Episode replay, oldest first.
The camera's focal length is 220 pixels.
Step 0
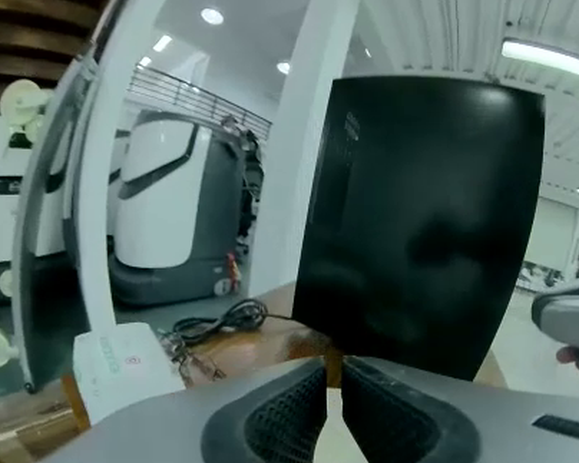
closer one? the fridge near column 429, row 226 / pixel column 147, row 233 fridge near column 429, row 226
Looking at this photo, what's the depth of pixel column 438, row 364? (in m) 0.280
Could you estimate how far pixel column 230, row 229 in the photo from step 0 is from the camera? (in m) 1.579
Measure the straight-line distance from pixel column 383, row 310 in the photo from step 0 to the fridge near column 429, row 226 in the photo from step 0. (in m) 0.172
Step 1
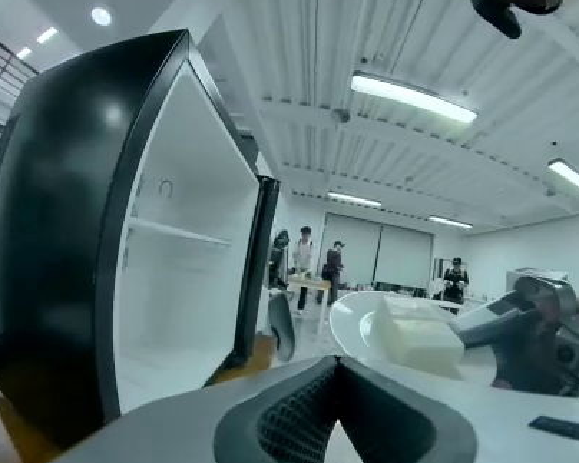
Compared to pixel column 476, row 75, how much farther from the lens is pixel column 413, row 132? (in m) 1.408
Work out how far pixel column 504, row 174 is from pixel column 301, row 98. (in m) 3.863
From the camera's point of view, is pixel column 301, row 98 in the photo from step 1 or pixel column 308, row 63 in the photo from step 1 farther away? pixel column 301, row 98 in the photo from step 1
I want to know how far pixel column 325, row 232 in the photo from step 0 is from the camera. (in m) 0.418
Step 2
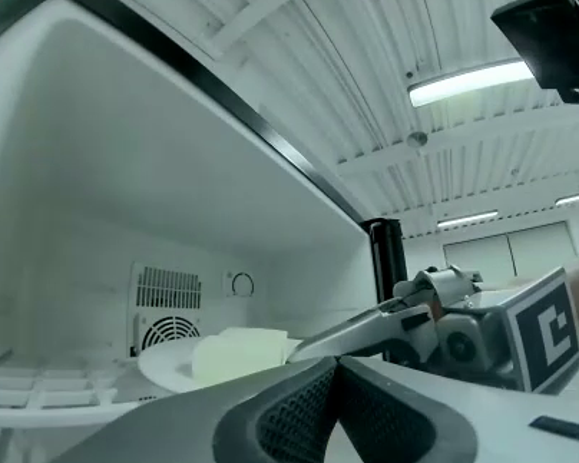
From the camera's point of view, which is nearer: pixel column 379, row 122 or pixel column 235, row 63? pixel column 235, row 63
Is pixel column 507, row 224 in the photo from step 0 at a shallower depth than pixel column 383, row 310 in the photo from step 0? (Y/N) Y.
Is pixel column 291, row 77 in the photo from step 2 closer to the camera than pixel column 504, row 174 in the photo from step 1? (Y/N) Y.
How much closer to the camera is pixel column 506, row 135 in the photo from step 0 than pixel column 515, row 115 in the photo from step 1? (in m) 1.517
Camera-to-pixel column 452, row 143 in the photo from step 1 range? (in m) 2.866
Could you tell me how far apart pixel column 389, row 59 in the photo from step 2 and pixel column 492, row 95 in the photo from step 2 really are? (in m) 1.528
